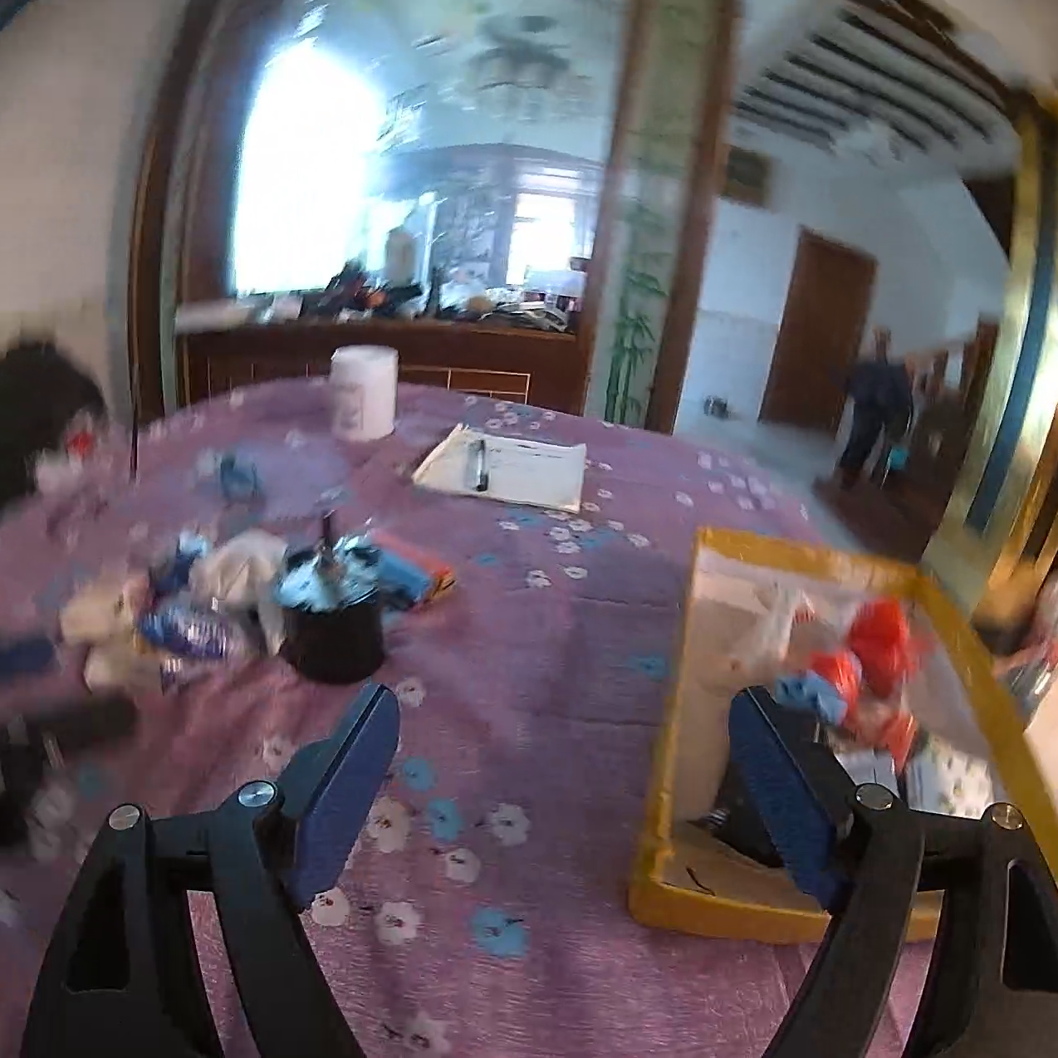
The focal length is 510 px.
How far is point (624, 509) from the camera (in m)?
0.52
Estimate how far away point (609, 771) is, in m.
0.24
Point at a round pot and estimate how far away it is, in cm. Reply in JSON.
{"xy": [335, 635], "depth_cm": 24.6}
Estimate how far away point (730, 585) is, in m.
0.40
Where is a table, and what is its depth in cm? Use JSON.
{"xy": [538, 577], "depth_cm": 38.3}
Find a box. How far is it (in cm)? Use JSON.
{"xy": [667, 776], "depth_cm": 19.0}
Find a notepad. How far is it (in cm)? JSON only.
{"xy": [513, 469], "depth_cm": 56.3}
